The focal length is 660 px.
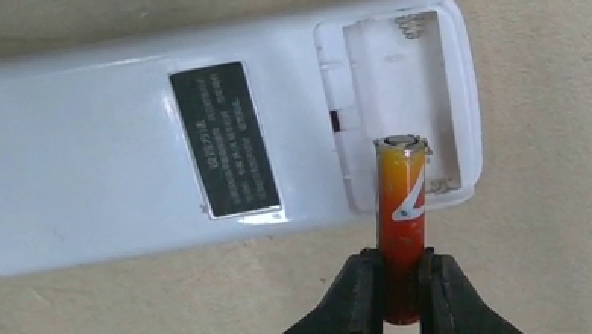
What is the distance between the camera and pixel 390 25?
151mm

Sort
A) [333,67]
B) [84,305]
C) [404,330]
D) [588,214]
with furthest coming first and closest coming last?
[84,305], [588,214], [333,67], [404,330]

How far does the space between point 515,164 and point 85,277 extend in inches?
4.90

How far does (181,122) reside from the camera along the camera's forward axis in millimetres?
159

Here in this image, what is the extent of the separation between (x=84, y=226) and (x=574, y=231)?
129mm

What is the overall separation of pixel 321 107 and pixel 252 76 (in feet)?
0.056

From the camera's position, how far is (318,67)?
151 millimetres

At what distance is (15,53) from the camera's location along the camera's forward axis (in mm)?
177

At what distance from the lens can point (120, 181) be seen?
16.7cm

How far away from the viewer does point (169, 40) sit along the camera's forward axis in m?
0.154

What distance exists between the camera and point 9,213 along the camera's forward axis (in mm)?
174

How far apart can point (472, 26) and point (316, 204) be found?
0.194ft

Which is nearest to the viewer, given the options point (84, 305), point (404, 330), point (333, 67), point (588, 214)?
point (404, 330)

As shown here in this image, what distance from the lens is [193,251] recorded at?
7.61 inches

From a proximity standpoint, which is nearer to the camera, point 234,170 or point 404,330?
point 404,330

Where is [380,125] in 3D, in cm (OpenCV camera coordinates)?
(2.1, -1.0, 15.9)

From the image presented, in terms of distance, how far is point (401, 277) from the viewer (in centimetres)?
11.4

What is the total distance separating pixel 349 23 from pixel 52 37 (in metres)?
0.076

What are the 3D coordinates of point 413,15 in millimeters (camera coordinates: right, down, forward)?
(27, -34, 147)

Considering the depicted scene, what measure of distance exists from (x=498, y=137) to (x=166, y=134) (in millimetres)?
84

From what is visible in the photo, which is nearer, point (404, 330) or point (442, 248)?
point (404, 330)

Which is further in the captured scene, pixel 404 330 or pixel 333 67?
pixel 333 67

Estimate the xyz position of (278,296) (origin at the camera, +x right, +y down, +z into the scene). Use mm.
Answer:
(-4, 37, 196)
